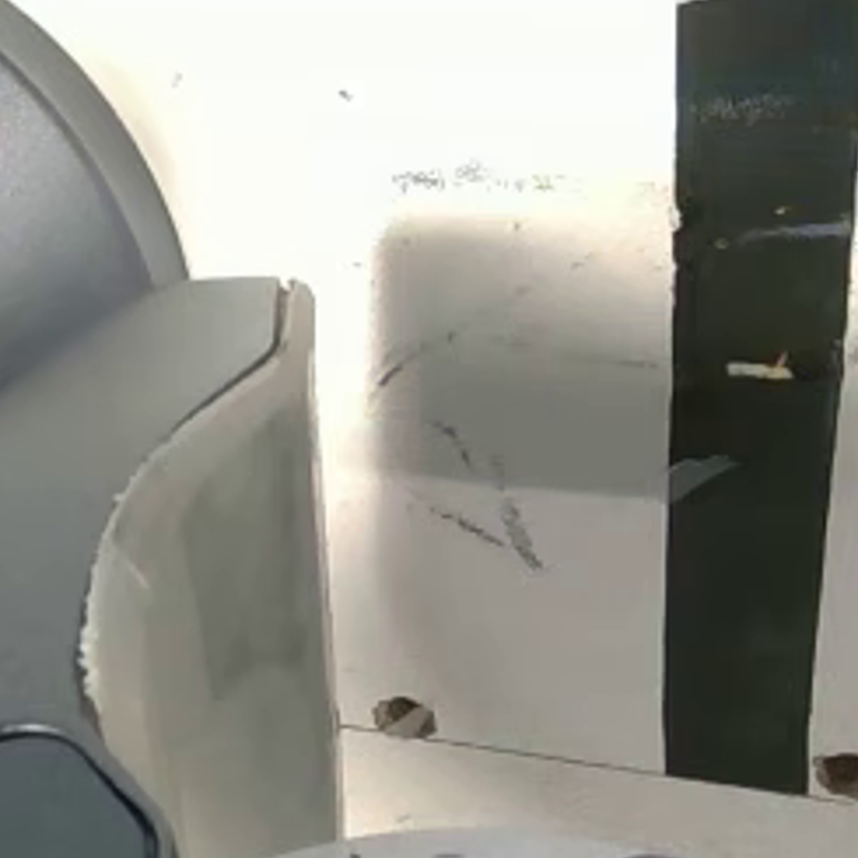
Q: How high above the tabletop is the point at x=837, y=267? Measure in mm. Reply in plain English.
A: The point at x=837, y=267 is 0mm above the tabletop.
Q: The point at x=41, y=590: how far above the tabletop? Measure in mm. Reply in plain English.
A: The point at x=41, y=590 is 102mm above the tabletop.
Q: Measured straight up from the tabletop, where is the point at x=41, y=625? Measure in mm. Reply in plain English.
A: Relative to the tabletop, the height of the point at x=41, y=625 is 105mm.
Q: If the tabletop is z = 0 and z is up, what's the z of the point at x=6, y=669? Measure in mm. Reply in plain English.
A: Measured up from the tabletop, the point at x=6, y=669 is at 108mm.
